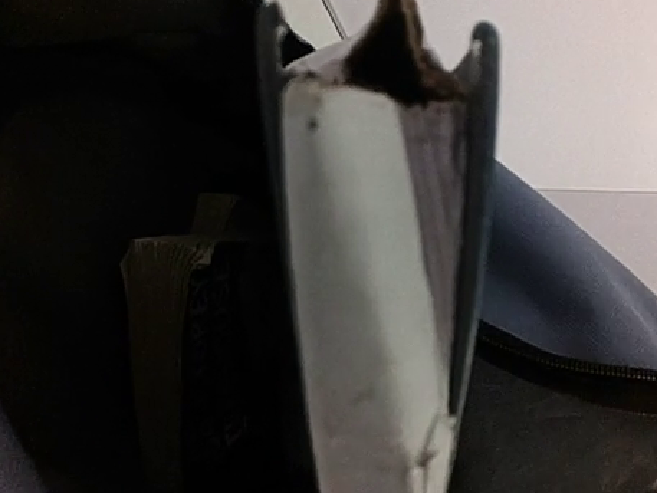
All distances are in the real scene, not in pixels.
1. Give an estimate of the distance between the spot at pixel (502, 124) and the spot at pixel (646, 255). Answer in a sentence.
As the crow flies, the spot at pixel (502, 124) to the spot at pixel (646, 255) is 0.37 m.
2. What is the true 3D distance from the spot at pixel (618, 181) to the spot at pixel (644, 161)? Answer in a sentence.
Between the spot at pixel (618, 181) and the spot at pixel (644, 161), the distance is 0.09 m.
3. Is the spot at pixel (502, 124) out past 2 m from the camera?
no
